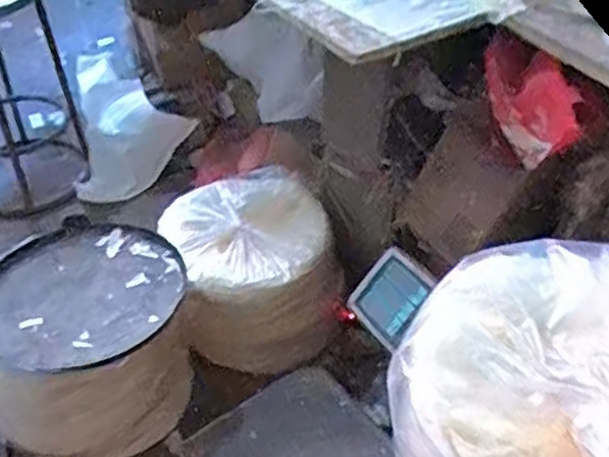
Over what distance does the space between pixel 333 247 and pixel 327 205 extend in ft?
0.543

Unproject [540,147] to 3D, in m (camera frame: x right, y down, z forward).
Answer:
(0.369, -0.127, 1.093)

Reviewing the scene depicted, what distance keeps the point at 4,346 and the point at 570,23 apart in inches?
43.64

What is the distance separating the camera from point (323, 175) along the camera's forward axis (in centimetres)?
160.8

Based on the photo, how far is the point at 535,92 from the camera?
1.110m

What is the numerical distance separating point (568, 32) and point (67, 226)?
1097 millimetres

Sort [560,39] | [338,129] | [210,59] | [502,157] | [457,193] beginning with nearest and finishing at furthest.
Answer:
[560,39]
[502,157]
[457,193]
[338,129]
[210,59]

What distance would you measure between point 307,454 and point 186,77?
1.191 metres

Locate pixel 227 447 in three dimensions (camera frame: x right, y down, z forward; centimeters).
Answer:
(-14.6, 41.7, 133.4)

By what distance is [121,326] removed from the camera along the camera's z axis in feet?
4.285

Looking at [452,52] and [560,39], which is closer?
[560,39]

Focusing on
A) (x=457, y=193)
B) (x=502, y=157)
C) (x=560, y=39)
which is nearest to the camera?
(x=560, y=39)

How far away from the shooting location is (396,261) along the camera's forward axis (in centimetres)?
129.6

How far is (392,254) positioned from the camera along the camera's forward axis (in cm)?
130.1

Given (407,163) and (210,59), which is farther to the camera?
(210,59)

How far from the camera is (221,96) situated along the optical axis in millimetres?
2039

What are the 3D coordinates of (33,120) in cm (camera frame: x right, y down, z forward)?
(-90.3, -35.8, 230.3)

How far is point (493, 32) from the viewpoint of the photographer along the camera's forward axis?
1149mm

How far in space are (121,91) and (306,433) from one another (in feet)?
4.102

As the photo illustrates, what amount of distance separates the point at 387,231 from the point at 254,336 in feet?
1.193

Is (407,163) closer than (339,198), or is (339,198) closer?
(407,163)

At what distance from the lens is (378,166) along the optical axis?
148.0 cm

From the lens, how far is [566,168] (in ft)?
3.867
